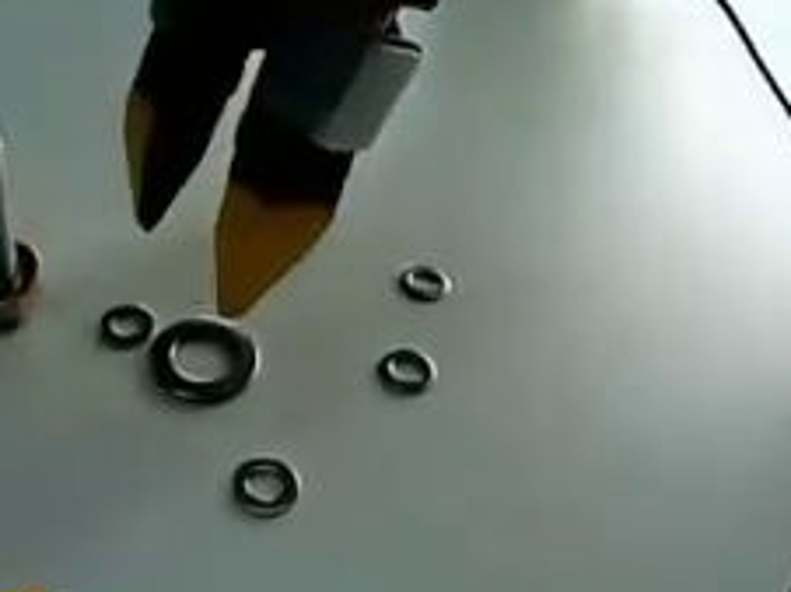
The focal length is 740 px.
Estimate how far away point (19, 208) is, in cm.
26.8
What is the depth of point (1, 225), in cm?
20.3
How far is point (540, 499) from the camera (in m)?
0.23
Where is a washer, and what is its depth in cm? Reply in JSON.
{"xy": [176, 380], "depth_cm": 22.3}
